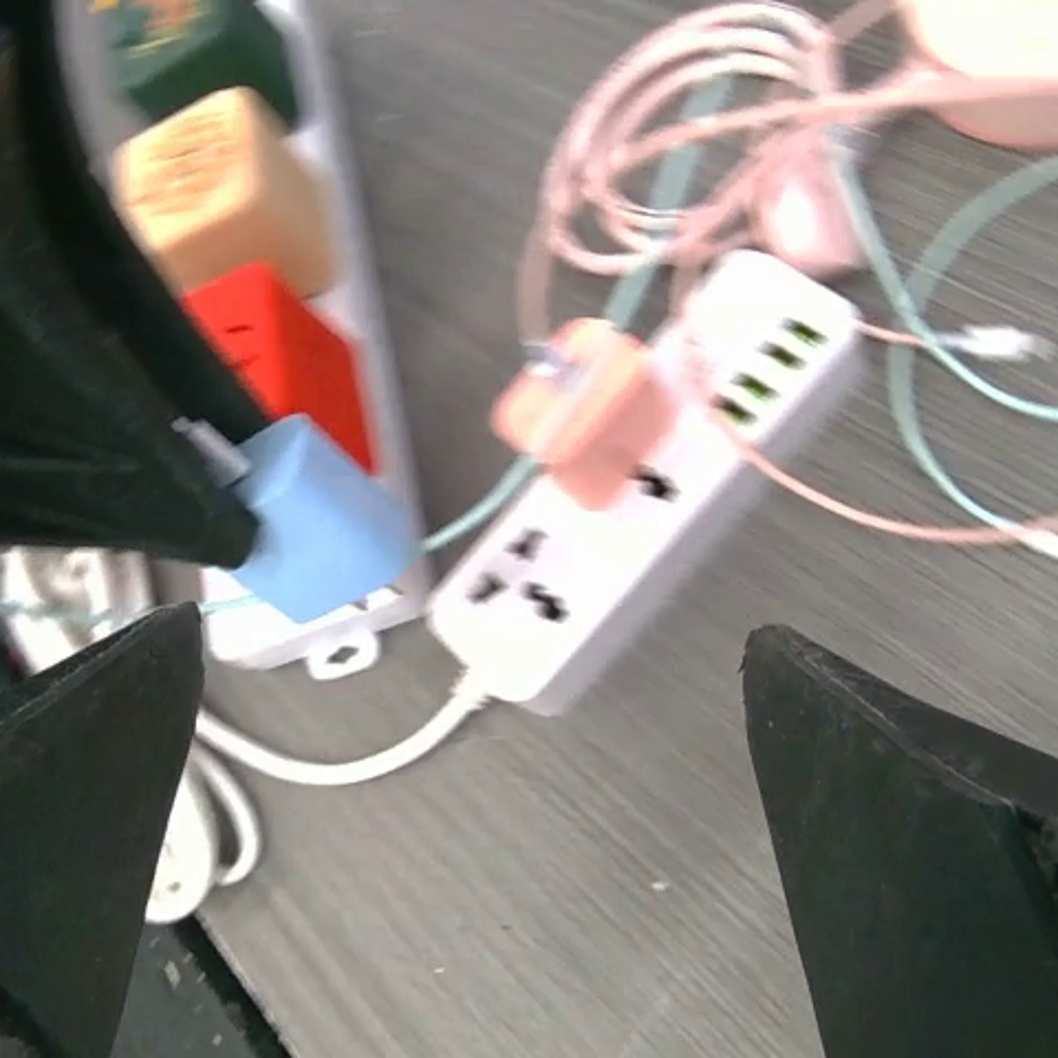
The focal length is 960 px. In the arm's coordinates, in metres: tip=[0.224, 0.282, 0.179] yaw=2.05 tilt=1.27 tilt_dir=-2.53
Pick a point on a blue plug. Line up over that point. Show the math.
Blue plug: pixel (336, 545)
Spot straight below the gripper: (698, 763)
Gap right in the picture ~ -0.061 m
Gap up in the picture ~ 0.042 m
Picture right, in the arm's axes = (cos(yaw), sin(yaw)) = (cos(2.05), sin(2.05)) = (-0.461, 0.887)
Picture up, in the arm's axes = (-sin(yaw), cos(yaw)) = (-0.887, -0.461)
Move = gap right * picture right + gap up * picture up = -0.061 * (-0.461, 0.887) + 0.042 * (-0.887, -0.461) = (-0.009, -0.073) m
Goal = tip + move = (0.224, 0.282) + (-0.009, -0.073) = (0.215, 0.209) m
Distance to move = sqrt((-0.009)**2 + (-0.073)**2) = 0.074 m
Lined up before moving (within 0.02 m)? 0.074 >= 0.02, so no
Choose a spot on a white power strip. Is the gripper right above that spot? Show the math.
White power strip: pixel (569, 571)
Spot straight below the gripper: (698, 763)
Gap right in the picture ~ -0.029 m
Gap up in the picture ~ 0.055 m
Picture right, in the arm's axes = (cos(yaw), sin(yaw)) = (cos(2.05), sin(2.05)) = (-0.461, 0.887)
Picture up, in the arm's axes = (-sin(yaw), cos(yaw)) = (-0.887, -0.461)
Move = gap right * picture right + gap up * picture up = -0.029 * (-0.461, 0.887) + 0.055 * (-0.887, -0.461) = (-0.035, -0.051) m
Goal = tip + move = (0.224, 0.282) + (-0.035, -0.051) = (0.189, 0.231) m
Distance to move = sqrt((-0.035)**2 + (-0.051)**2) = 0.062 m
Lined up (within 0.02 m)? 0.062 >= 0.02, so no
